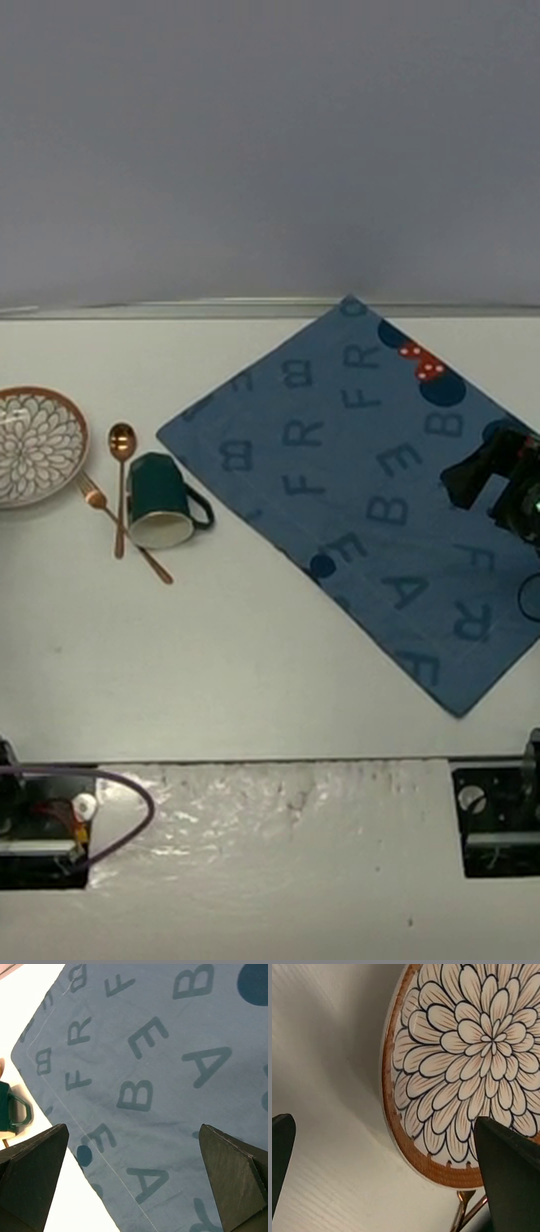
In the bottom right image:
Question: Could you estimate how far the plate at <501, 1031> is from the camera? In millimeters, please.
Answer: 233

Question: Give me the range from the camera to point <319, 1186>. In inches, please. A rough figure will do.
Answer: 8

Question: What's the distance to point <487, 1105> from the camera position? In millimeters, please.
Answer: 255

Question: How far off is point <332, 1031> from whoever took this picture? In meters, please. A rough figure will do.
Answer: 0.17

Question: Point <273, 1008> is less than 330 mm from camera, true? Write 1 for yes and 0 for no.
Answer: 1

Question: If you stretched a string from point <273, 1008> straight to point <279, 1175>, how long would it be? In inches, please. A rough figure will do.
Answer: 3

